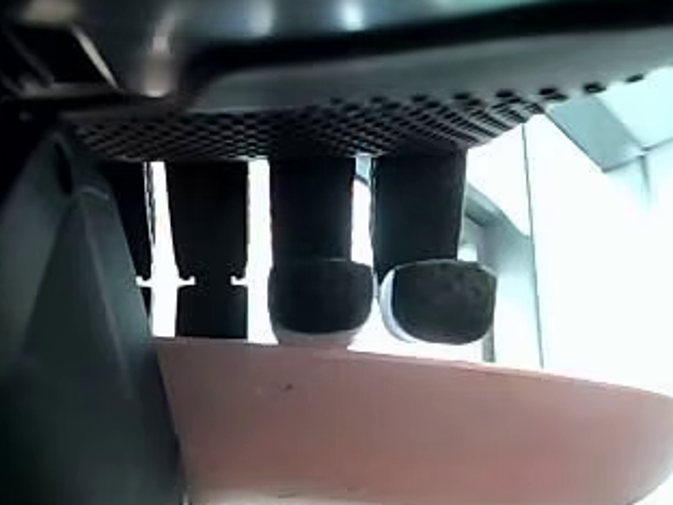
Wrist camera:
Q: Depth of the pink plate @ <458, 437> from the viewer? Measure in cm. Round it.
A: 9
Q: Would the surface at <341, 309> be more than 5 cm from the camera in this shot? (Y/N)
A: Y
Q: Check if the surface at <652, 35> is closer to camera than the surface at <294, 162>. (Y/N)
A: Y
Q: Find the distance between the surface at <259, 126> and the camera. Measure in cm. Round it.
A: 9
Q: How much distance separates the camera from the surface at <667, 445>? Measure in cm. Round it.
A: 10
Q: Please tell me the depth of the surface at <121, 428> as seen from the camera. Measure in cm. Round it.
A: 6
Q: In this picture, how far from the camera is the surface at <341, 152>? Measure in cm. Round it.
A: 11
